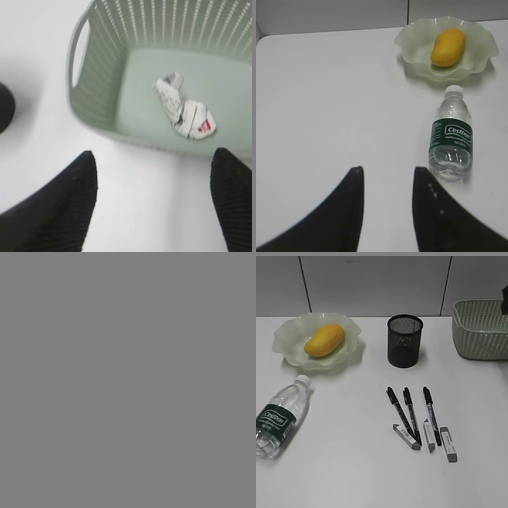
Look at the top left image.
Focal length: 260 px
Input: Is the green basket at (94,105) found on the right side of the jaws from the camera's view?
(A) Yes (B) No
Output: B
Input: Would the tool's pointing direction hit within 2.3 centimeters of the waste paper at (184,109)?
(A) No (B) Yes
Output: A
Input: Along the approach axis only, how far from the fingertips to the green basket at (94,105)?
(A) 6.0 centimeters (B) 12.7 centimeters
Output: B
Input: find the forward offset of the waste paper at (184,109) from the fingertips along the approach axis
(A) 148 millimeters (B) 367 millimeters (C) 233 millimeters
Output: A
